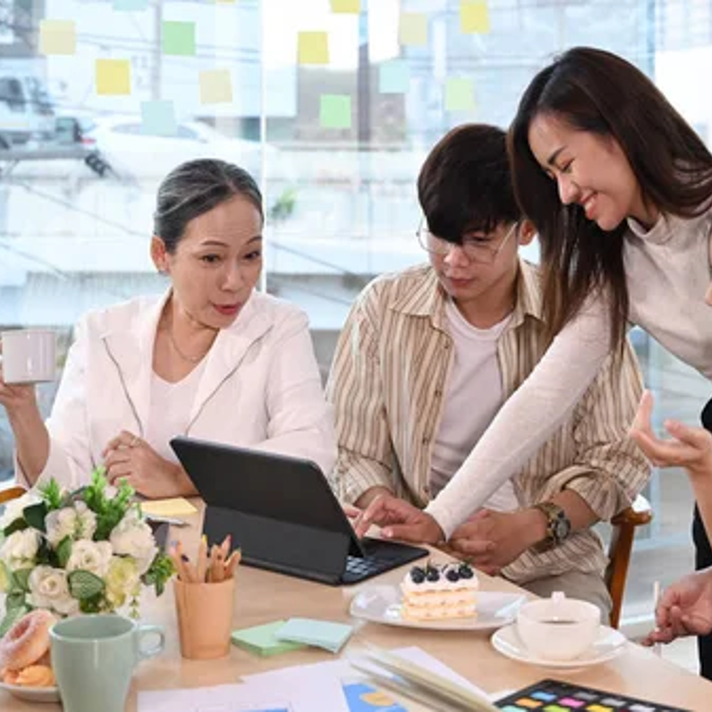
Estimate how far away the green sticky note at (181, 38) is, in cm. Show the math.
Endpoints: (179, 20), (179, 55)
True size ≈ 8.8 cm
Size in pixels = 55 − 20 = 35 px
Focal length ≈ 1540 px
Depth = focal length × true size / size in pixels = 1540 × 8.8 / 35 = 387.2 cm
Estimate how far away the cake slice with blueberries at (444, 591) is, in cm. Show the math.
Endpoints: (399, 590), (478, 590)
True size ≈ 9.8 cm
Size in pixels = 478 − 399 = 79 px
Depth = focal length × true size / size in pixels = 1540 × 9.8 / 79 = 191.0 cm
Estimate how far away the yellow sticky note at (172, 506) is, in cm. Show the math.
Endpoints: (141, 507), (197, 508)
True size ≈ 9.2 cm
Size in pixels = √((197 − 141)² + (508 − 507)²) = 56 px
Depth = focal length × true size / size in pixels = 1540 × 9.2 / 56 = 253.0 cm
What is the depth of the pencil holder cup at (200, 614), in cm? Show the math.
Endpoints: (204, 582), (204, 660)
True size ≈ 9.1 cm
Size in pixels = 660 − 582 = 78 px
Depth = focal length × true size / size in pixels = 1540 × 9.1 / 78 = 179.7 cm
